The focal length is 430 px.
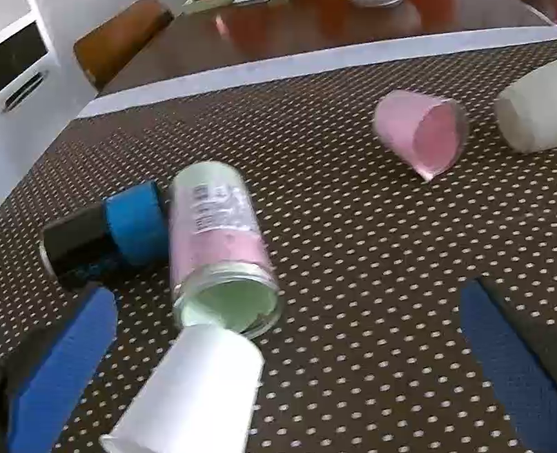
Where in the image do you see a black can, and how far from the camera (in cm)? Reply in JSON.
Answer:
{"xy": [105, 241], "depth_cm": 32.0}

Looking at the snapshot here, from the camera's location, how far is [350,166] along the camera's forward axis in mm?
397

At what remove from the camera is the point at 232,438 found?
0.637ft

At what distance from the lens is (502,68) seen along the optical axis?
465mm

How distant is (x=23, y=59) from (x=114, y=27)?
0.660 metres

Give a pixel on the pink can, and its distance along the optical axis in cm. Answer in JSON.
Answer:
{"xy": [219, 248], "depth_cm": 26.3}

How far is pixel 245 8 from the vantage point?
96.0 cm

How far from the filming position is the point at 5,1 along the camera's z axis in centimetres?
129.5

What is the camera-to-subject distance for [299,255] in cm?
33.5

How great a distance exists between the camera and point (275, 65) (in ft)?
2.027

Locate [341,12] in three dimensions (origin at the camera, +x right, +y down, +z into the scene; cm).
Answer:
(12.7, -42.4, 76.5)

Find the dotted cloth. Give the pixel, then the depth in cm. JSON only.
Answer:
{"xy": [491, 220], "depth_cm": 30.6}

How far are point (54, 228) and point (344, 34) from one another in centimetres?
55.8

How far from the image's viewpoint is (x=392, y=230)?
33.0cm

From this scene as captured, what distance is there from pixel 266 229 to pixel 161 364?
170 millimetres

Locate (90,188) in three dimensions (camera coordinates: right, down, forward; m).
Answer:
(-0.229, -0.040, 0.483)

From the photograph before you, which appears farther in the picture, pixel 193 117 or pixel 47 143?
pixel 47 143

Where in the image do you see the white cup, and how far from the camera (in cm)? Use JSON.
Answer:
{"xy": [188, 417], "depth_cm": 18.8}

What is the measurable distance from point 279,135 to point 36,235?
1.006 ft

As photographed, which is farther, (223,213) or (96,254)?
(96,254)

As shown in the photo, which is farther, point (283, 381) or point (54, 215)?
point (54, 215)
